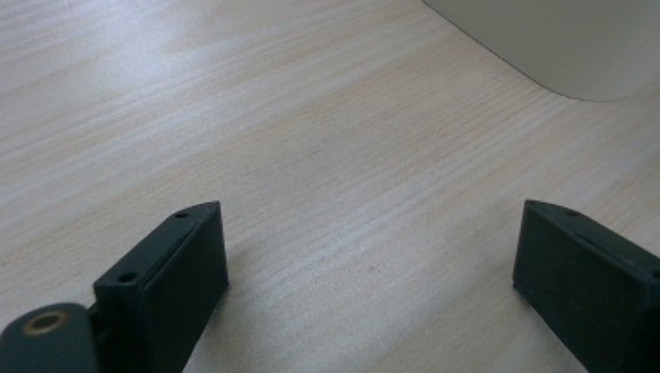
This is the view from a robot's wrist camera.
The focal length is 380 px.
<question>Depth of the spot at pixel x=439, y=244 from the viewer? Say it as you would aloud.</question>
<answer>one hundred six millimetres</answer>
<question>Give the range difference of the spot at pixel x=80, y=65 relative to the spot at pixel x=307, y=349. Say it as you would aloud.</question>
<answer>fifty-one millimetres</answer>
<question>Which has the lower depth value, the spot at pixel x=404, y=129 or the spot at pixel x=591, y=267?</question>
<answer>the spot at pixel x=591, y=267</answer>
<question>Can you tell how far the spot at pixel x=67, y=244 is from the camera? Say it as you would aloud.</question>
<answer>one hundred seven millimetres</answer>
<question>Give the depth of the spot at pixel x=134, y=230 relative to the camera. Say it as you would aloud.</question>
<answer>one hundred nine millimetres</answer>
<question>How far are the spot at pixel x=80, y=65 and the spot at pixel x=439, y=244 from each other? Say it as you would aloud.</question>
<answer>one hundred forty-four millimetres</answer>
<question>Between the spot at pixel x=307, y=349 and the spot at pixel x=591, y=267, how far is it? Say it as you would aloud.</question>
<answer>sixty-four millimetres</answer>
